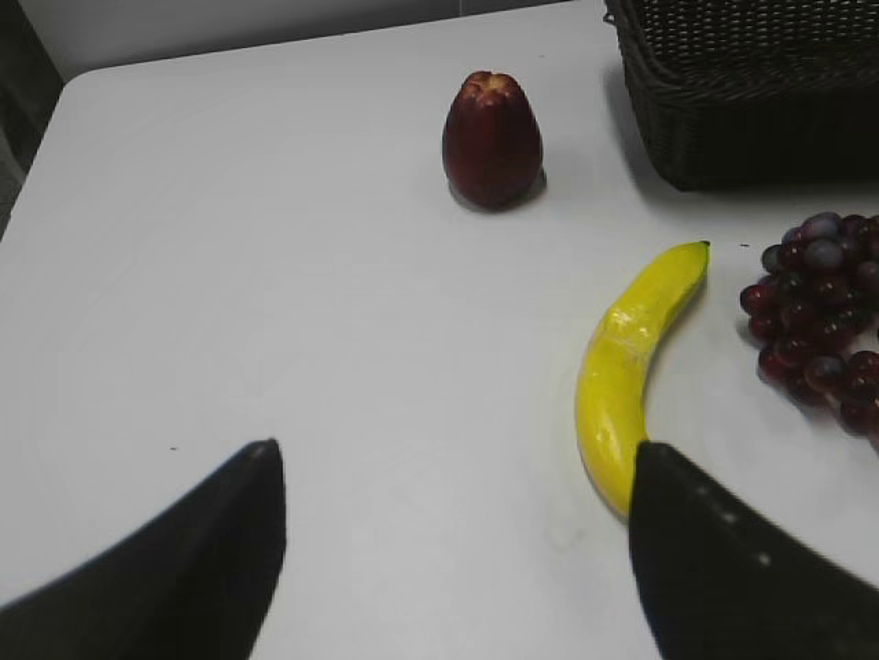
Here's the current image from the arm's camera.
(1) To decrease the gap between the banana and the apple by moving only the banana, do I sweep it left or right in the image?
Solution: Left
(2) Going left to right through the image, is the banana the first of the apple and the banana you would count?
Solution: No
